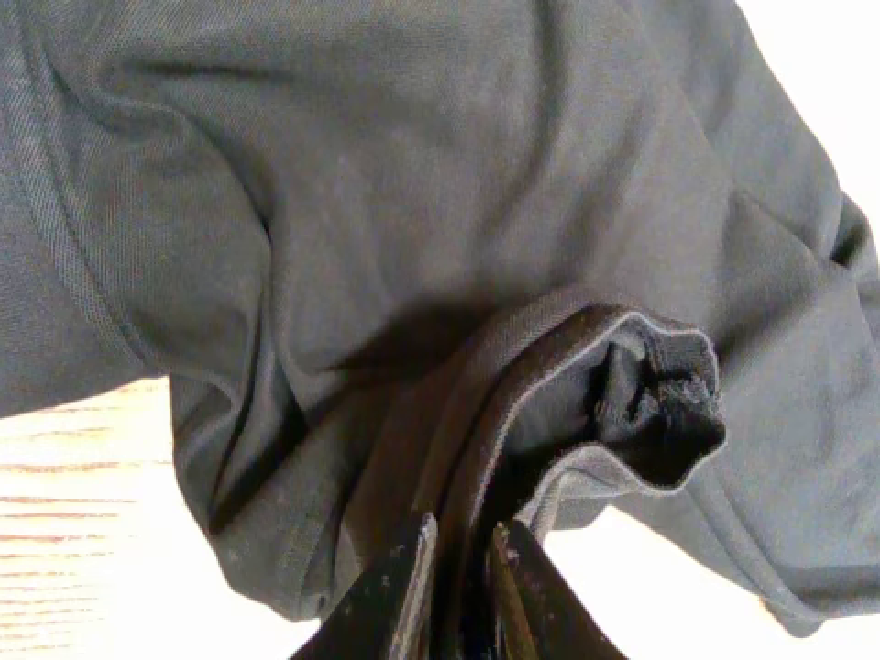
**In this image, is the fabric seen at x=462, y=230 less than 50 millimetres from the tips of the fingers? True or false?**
false

